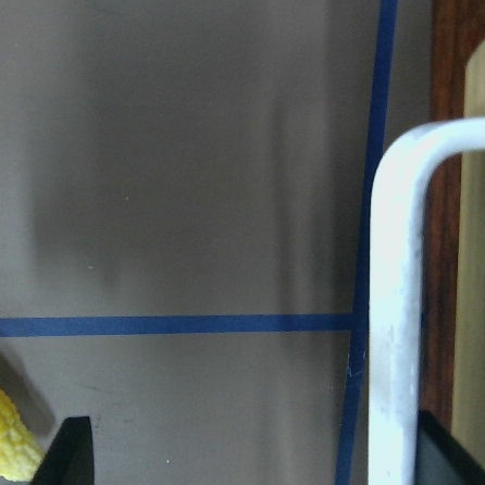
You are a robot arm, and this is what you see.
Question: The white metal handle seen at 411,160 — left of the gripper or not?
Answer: No.

